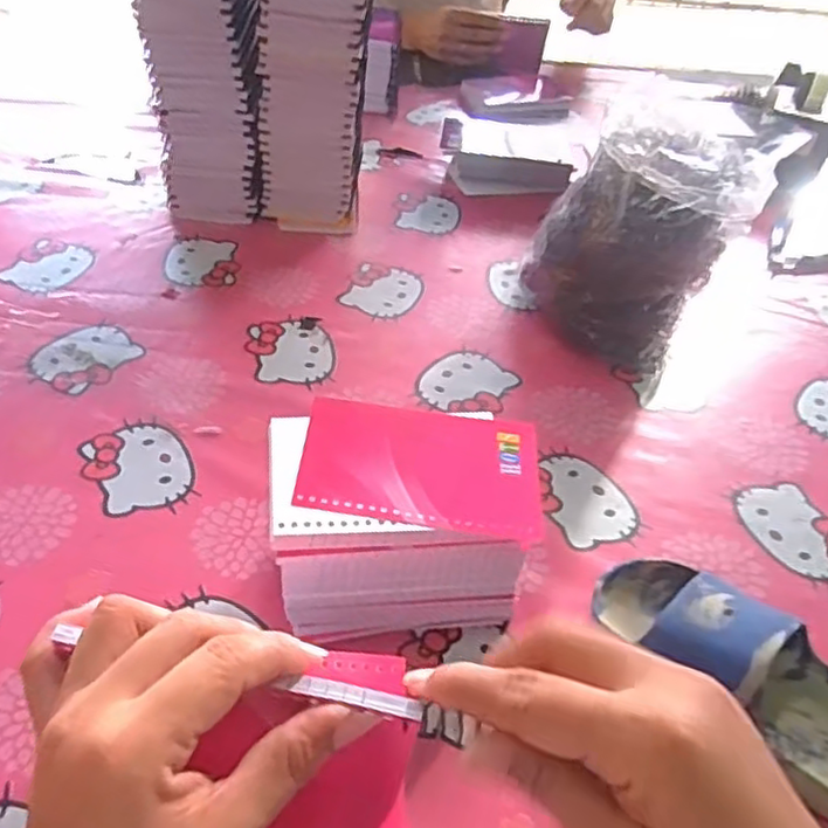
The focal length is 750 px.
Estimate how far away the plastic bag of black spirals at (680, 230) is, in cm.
64.3
